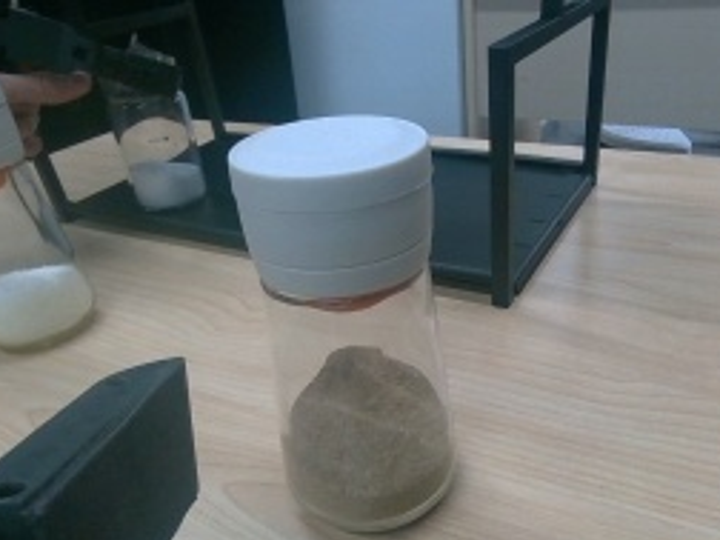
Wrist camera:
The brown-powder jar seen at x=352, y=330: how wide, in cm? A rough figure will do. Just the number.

5

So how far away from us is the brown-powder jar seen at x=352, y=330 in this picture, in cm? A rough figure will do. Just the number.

19

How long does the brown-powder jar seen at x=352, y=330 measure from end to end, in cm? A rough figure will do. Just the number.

15

